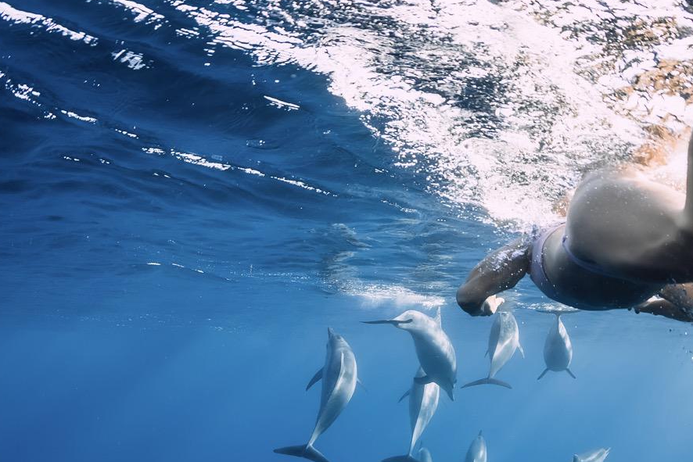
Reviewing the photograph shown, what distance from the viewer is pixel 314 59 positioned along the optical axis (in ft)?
28.4

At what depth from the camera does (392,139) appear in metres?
10.8

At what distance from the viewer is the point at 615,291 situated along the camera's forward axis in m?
4.14

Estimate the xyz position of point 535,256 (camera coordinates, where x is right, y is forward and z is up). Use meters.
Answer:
(1.32, 4.91, -0.18)

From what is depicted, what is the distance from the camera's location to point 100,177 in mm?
14551

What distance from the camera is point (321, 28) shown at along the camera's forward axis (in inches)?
310

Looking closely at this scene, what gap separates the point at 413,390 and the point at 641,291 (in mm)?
7088

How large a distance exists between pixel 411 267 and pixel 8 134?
445 inches

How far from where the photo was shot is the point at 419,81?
875 cm

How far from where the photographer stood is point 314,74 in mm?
9067

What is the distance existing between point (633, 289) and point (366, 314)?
2930 cm

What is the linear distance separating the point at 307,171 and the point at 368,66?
4.53 meters

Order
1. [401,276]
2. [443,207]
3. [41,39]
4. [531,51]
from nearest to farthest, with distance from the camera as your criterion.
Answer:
[531,51] < [41,39] < [443,207] < [401,276]

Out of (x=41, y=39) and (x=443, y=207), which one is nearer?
(x=41, y=39)

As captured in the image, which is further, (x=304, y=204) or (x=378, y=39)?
(x=304, y=204)

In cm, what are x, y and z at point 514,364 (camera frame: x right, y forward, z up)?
(1594, 6642, -1264)

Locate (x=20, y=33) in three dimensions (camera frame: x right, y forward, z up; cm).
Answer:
(-353, 910, 215)

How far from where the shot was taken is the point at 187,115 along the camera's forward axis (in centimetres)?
1092

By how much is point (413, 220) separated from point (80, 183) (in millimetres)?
6467

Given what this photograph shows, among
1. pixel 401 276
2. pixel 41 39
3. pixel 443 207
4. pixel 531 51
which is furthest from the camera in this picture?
pixel 401 276

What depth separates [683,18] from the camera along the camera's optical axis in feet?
20.1

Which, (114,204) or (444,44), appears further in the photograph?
(114,204)

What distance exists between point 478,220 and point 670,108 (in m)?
7.05
